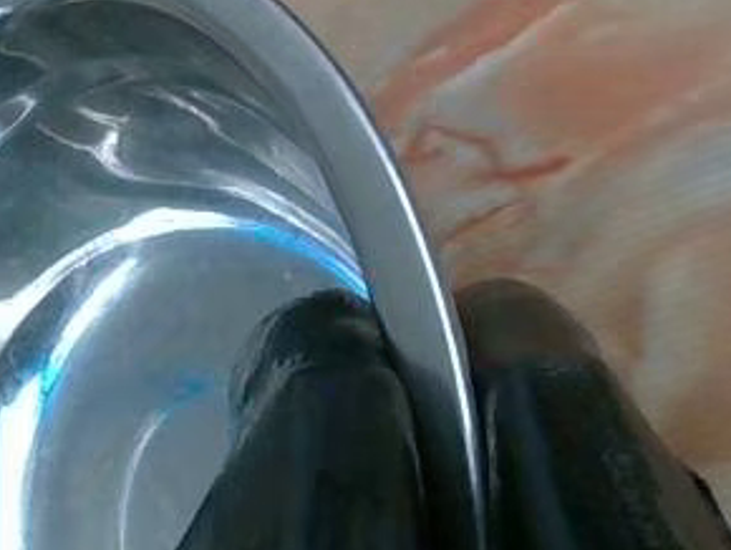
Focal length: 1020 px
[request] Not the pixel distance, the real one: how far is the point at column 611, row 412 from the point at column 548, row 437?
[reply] ~0.8 cm.
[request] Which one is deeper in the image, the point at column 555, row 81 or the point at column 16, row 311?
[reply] The point at column 16, row 311.
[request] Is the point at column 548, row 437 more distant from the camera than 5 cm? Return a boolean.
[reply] True
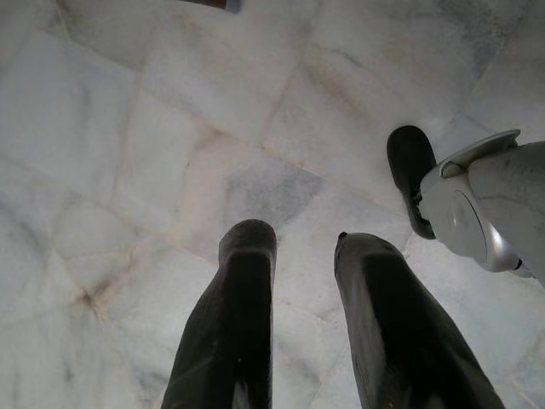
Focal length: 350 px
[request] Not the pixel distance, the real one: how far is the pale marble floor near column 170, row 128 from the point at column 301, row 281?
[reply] ~38.7 cm.
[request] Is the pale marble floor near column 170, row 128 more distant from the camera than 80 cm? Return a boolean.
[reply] False
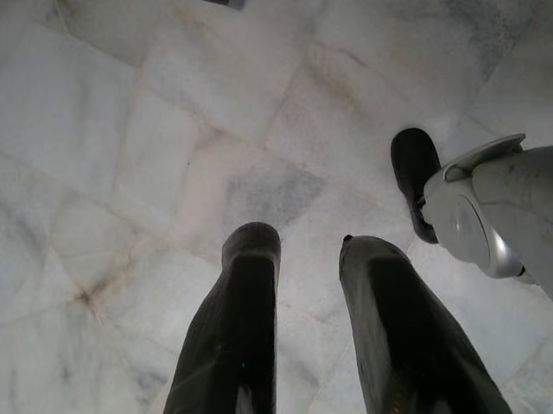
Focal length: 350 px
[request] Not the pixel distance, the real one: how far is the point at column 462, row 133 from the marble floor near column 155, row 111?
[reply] ~54.7 cm.
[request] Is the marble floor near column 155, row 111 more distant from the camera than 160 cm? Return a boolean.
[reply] False
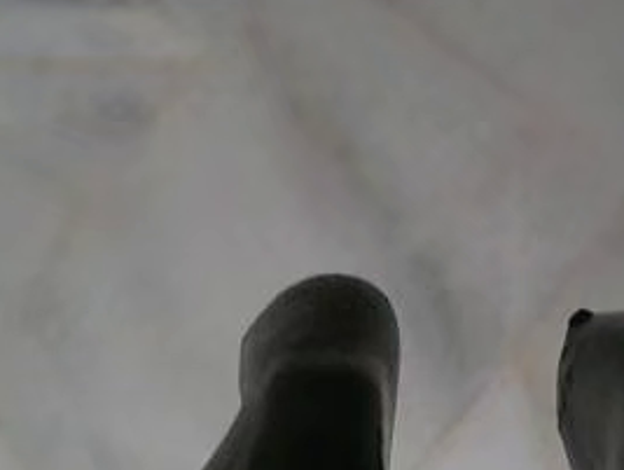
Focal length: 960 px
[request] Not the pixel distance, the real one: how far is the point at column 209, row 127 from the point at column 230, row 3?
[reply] ~8.9 cm.
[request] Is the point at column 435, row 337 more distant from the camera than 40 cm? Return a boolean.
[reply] True
